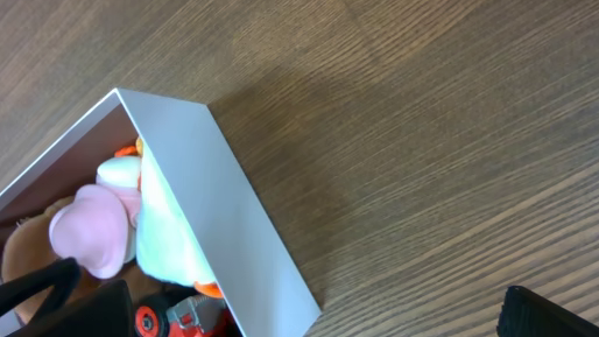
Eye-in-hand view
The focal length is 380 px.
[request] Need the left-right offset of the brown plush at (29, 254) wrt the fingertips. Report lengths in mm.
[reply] Approximately 213 millimetres to the left.
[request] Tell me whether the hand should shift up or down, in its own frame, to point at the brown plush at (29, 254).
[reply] It's down in the gripper's frame.
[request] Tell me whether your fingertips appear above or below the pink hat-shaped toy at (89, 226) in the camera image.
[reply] The fingertips appear below the pink hat-shaped toy at (89, 226) in the camera image.
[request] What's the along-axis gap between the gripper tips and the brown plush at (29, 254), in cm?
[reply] That'd be 14.4 centimetres.
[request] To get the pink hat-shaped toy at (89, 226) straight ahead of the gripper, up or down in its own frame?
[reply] Move down.
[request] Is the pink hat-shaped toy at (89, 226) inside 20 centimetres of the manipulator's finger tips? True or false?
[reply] false
